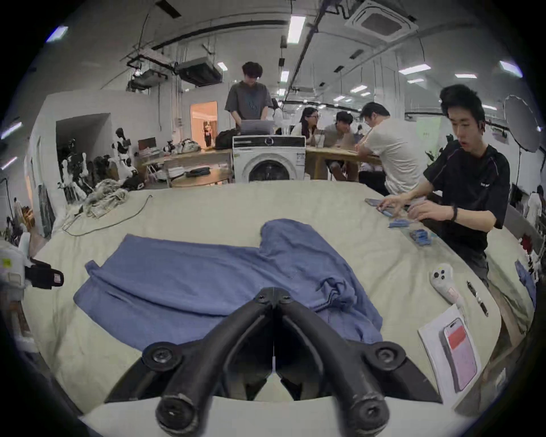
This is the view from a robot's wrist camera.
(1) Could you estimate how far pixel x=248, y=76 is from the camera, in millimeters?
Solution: 1320
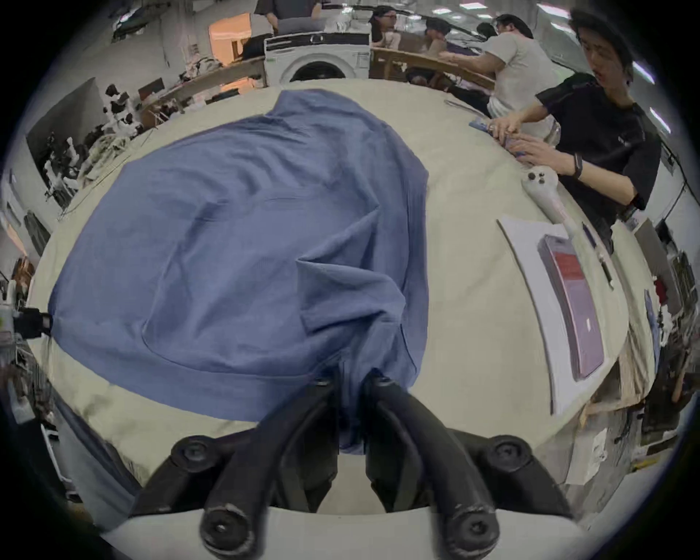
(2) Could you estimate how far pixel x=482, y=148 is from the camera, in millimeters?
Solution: 281
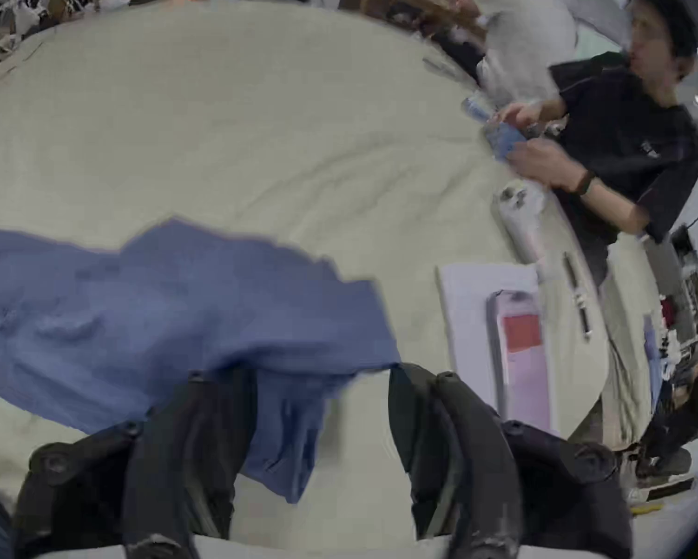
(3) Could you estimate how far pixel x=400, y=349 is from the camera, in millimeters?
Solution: 193
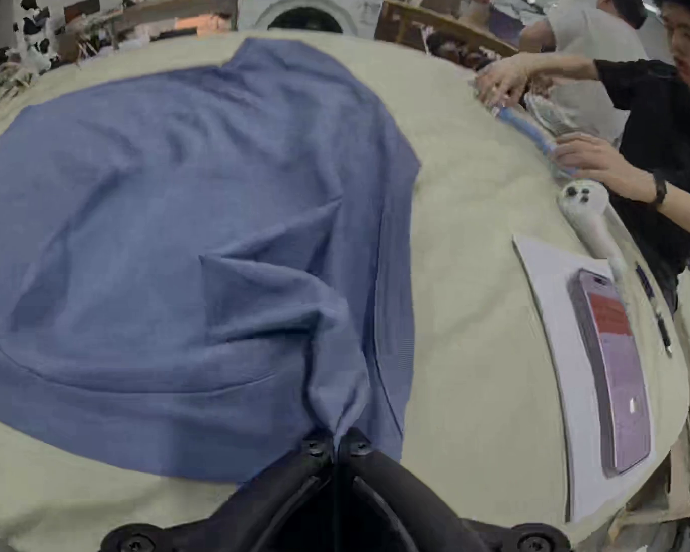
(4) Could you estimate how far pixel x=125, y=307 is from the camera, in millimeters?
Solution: 113
